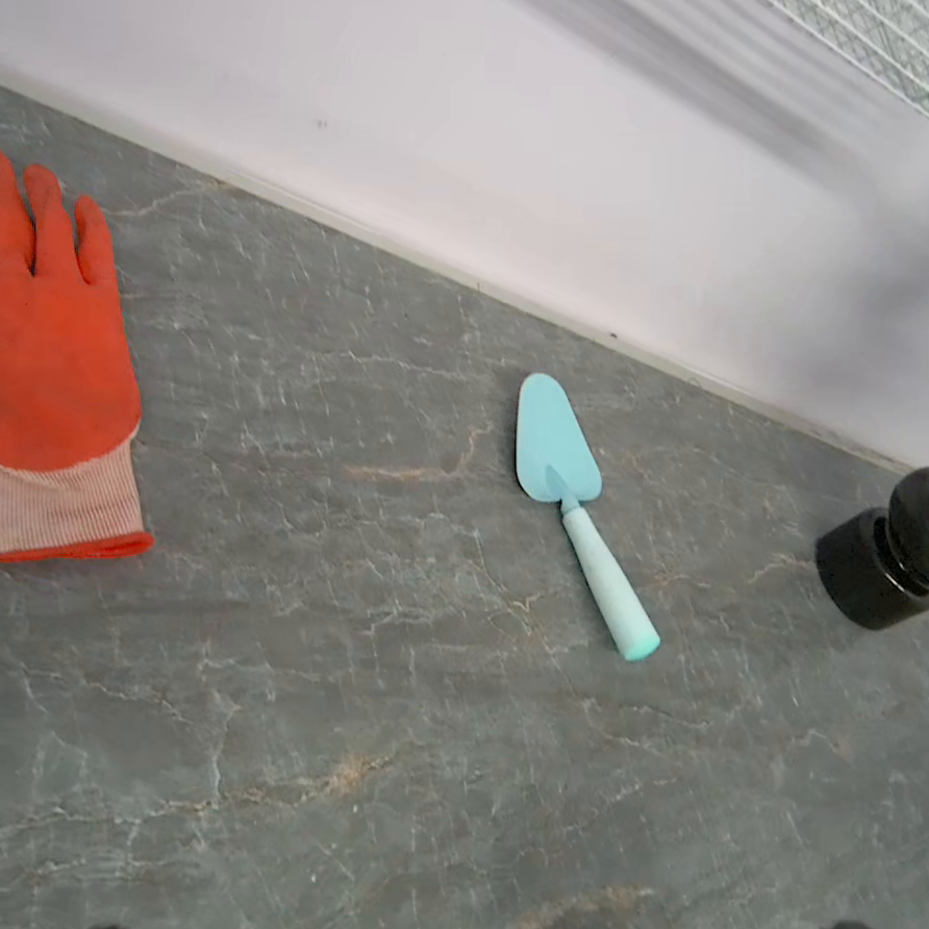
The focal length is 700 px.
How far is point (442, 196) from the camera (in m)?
0.54
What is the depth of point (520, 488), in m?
0.48
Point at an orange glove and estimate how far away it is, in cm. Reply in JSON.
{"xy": [24, 383], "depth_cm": 34.5}
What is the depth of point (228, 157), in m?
0.50
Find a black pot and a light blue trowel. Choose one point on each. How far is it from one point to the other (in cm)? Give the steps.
Black pot: at (912, 553), depth ≈ 54.1 cm
Light blue trowel: at (551, 449), depth ≈ 49.4 cm
Gap in the image plane ≈ 29.2 cm
Depth gap = 54.1 - 49.4 = 4.7 cm
Straight-line distance = sqrt(gap in the image plane^2 + depth gap^2) = sqrt(29.2^2 + 4.7^2) = 29.6 cm
